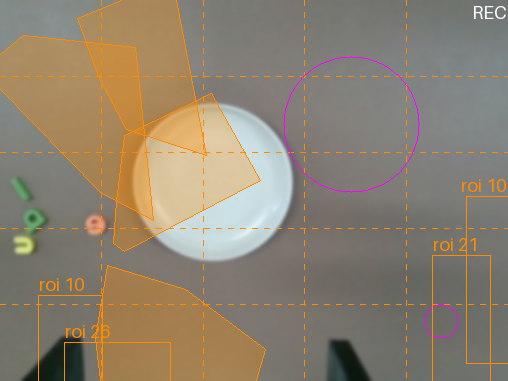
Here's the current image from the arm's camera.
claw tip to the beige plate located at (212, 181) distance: 0.386 meters
